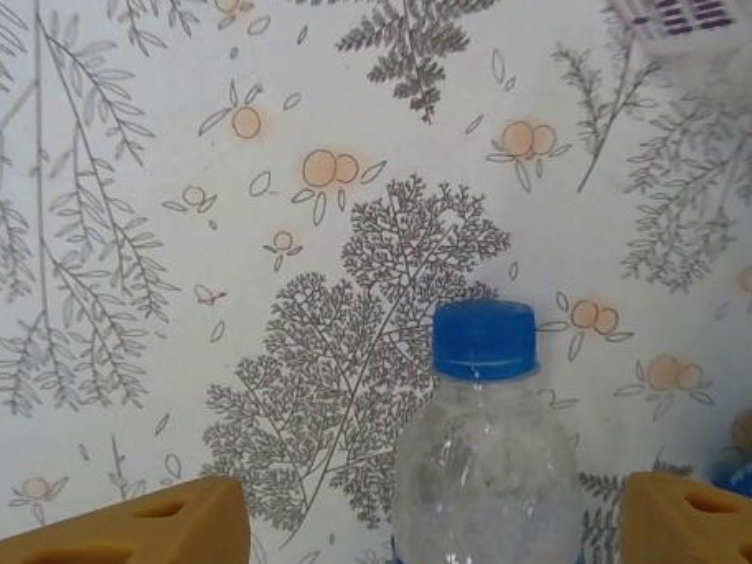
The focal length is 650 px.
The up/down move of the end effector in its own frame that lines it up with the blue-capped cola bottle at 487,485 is 0.057 meters down.
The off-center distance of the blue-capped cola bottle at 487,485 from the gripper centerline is 0.015 meters to the right.
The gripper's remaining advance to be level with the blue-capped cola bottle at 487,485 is 0.062 meters.
